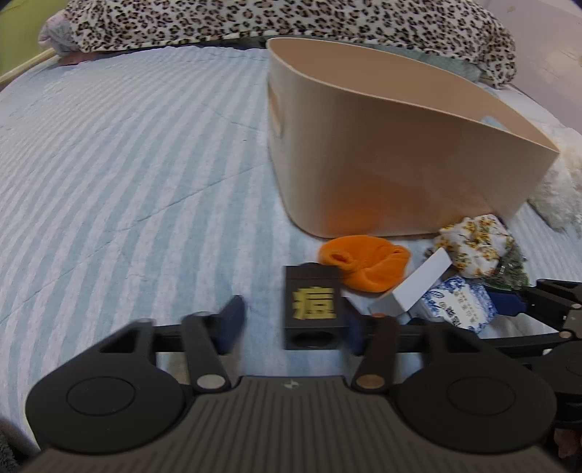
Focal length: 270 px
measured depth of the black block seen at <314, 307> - 5 in.
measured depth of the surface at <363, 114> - 5 in.
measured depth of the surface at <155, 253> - 7 in.
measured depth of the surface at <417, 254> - 8 in.
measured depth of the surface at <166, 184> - 8 in.
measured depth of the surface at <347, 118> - 5 in.
